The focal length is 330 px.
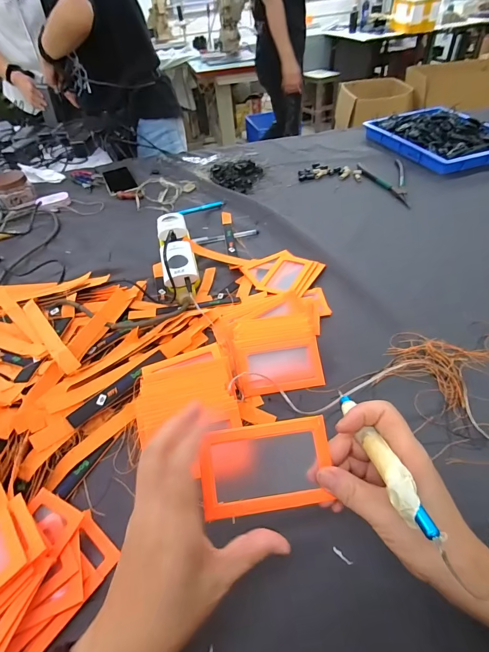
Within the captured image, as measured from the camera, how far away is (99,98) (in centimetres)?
93.5

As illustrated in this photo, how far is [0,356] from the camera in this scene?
460 millimetres

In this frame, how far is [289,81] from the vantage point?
1.574 meters

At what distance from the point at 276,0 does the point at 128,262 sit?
5.030 ft

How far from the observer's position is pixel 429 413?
38.6cm

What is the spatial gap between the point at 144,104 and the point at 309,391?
0.996 metres

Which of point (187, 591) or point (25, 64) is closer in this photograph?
point (187, 591)

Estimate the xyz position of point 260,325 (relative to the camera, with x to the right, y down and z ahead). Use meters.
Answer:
(0.022, 0.000, 0.454)

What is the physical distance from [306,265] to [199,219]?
0.291m

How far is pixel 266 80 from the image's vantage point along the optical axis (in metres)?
1.718

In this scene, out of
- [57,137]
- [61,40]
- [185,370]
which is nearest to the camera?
[185,370]

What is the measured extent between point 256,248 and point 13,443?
509 mm

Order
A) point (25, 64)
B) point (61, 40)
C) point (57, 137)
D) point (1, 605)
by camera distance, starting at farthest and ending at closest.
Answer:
point (25, 64), point (57, 137), point (61, 40), point (1, 605)

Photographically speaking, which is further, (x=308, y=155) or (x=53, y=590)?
(x=308, y=155)

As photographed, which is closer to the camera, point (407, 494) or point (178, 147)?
point (407, 494)

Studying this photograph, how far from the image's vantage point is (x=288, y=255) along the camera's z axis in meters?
0.609

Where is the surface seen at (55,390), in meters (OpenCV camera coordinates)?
(-0.233, 0.080, 0.407)

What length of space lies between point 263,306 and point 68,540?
0.344 meters

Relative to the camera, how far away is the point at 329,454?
0.871 feet

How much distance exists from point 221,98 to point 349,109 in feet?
2.917

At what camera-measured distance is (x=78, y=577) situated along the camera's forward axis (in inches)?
11.24

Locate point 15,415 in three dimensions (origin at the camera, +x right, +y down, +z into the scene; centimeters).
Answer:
(-25.5, 9.9, 36.8)

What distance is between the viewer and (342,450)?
0.888ft
